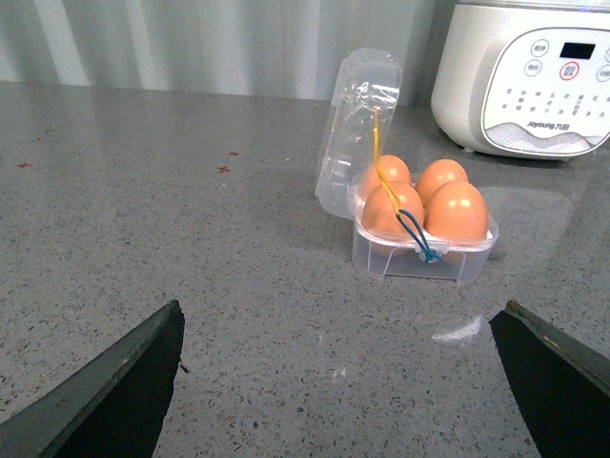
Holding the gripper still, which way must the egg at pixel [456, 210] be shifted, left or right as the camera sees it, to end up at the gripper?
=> left
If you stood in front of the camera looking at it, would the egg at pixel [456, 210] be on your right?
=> no
